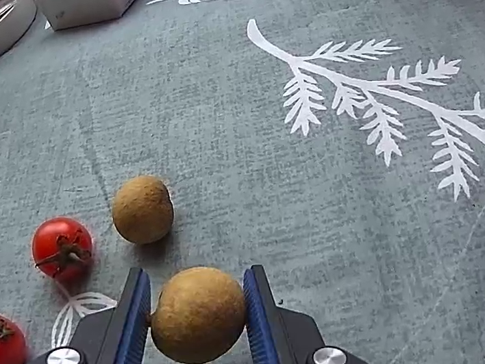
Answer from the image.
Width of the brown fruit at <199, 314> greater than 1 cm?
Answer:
Yes
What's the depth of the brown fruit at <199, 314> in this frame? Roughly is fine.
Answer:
10 cm
